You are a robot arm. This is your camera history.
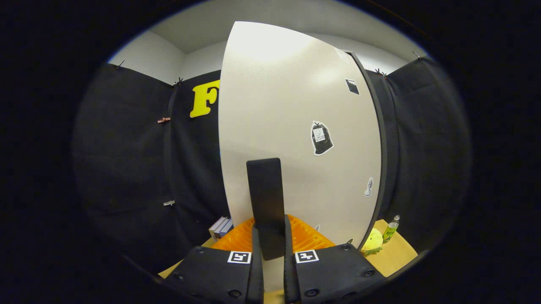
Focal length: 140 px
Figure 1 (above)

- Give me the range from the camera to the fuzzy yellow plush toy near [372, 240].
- about 433 millimeters
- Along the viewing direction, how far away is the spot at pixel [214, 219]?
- about 806 millimeters
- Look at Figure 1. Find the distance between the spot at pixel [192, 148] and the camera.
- about 775 millimeters
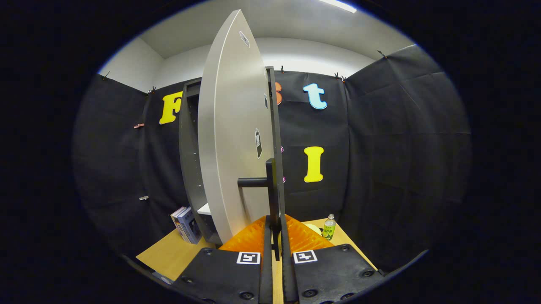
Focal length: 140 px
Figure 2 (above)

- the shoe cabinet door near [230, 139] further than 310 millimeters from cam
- no
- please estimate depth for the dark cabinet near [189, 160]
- about 491 millimeters
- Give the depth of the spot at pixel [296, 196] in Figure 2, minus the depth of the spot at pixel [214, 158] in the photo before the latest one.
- 239 millimeters
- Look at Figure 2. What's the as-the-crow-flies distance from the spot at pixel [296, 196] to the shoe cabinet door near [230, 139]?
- about 982 millimeters
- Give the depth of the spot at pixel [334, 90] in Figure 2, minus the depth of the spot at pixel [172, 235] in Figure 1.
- 353 millimeters
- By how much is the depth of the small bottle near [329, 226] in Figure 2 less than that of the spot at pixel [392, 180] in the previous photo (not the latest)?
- 193 millimeters
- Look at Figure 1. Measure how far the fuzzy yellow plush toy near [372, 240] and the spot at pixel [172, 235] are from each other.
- about 1222 millimeters
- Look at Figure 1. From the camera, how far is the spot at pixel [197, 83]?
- about 727 millimeters
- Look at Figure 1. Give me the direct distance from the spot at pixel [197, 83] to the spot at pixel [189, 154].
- about 578 millimeters
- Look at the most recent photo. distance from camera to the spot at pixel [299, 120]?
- about 942 millimeters
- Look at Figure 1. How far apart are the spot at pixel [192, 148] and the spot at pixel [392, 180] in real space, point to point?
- about 1478 millimeters
